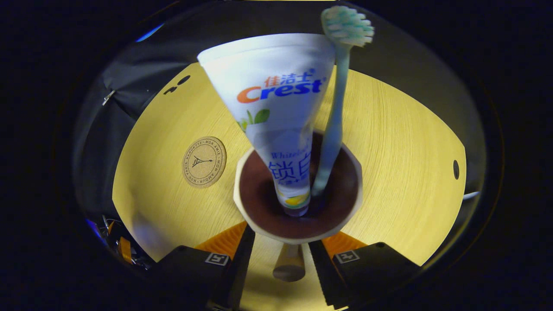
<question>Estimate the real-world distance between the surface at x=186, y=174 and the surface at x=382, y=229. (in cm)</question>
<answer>Roughly 41.0 cm.</answer>
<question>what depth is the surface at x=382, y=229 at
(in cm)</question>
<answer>Roughly 16.9 cm.</answer>
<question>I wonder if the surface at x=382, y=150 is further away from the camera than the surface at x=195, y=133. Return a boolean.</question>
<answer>False</answer>
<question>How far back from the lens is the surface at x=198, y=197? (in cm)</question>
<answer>Roughly 23.1 cm.</answer>
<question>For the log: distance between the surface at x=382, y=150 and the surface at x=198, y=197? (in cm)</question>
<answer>Roughly 36.9 cm.</answer>
